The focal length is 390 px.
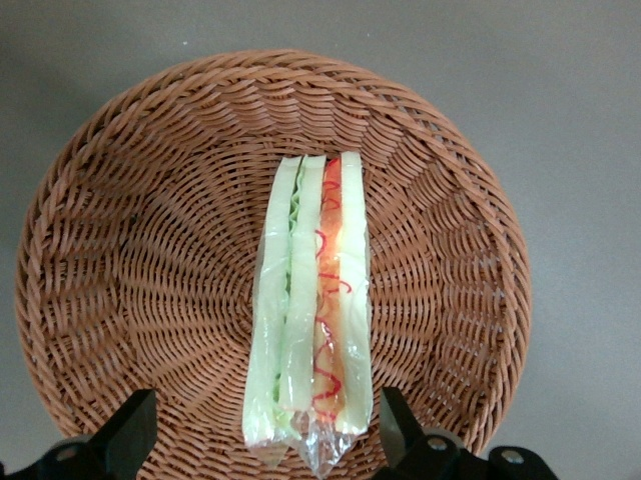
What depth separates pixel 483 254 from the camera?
8.63 inches

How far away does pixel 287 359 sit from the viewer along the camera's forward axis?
0.499 ft

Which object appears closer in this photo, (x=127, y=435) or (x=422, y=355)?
(x=127, y=435)

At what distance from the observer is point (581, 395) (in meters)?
0.283

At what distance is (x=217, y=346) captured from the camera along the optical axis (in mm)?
265

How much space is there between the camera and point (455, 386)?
0.801ft

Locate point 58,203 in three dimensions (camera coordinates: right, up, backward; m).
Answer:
(-0.146, 0.023, -0.213)

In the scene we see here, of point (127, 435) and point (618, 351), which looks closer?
point (127, 435)

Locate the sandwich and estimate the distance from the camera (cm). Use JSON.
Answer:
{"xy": [311, 321], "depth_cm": 16.0}

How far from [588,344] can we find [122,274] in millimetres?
330

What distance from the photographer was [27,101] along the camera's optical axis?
0.831 feet

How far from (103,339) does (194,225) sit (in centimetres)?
9.9

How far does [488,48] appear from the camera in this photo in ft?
0.802

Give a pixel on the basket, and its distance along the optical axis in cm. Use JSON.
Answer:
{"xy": [121, 250], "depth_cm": 25.8}

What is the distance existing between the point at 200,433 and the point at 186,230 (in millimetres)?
146

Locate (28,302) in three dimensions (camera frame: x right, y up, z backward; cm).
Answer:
(-16.8, -3.3, -22.0)

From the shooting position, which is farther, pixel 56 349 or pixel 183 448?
pixel 183 448

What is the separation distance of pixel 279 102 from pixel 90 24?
142 millimetres

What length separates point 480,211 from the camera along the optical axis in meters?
0.203
